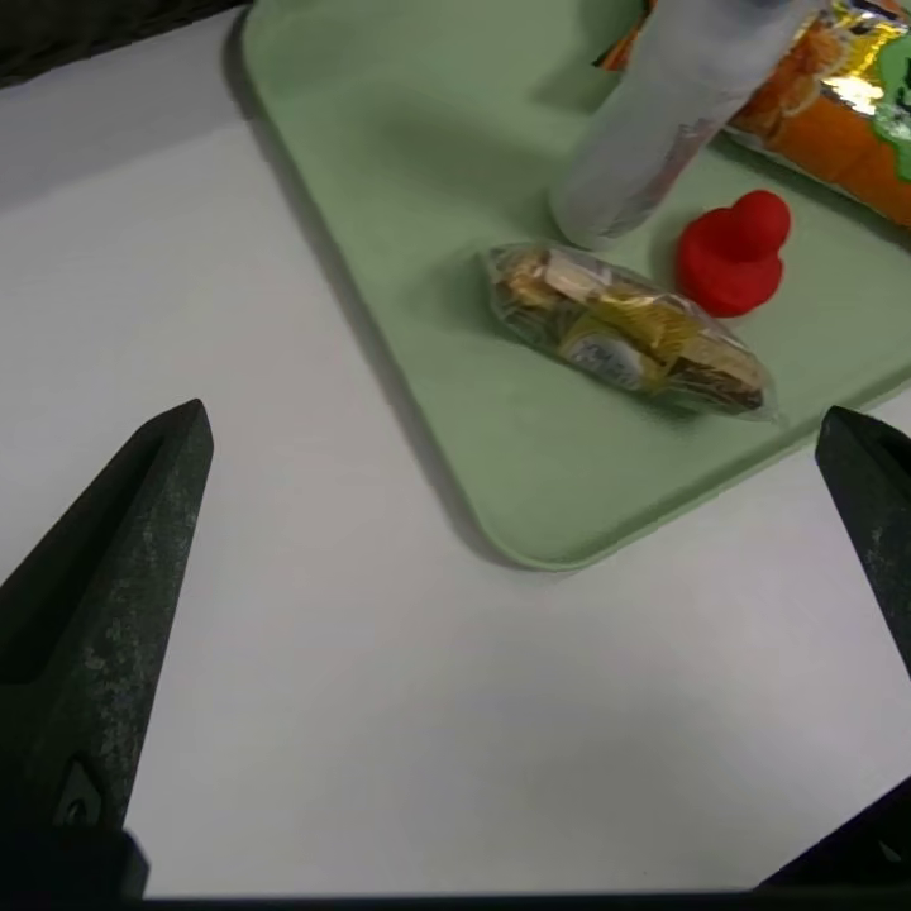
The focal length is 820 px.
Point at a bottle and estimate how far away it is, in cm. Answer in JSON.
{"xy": [711, 46], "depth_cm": 23.0}
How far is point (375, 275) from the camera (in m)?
0.332
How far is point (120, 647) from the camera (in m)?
0.087
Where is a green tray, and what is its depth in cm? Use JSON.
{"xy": [430, 96], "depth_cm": 35.2}
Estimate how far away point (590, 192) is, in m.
0.309
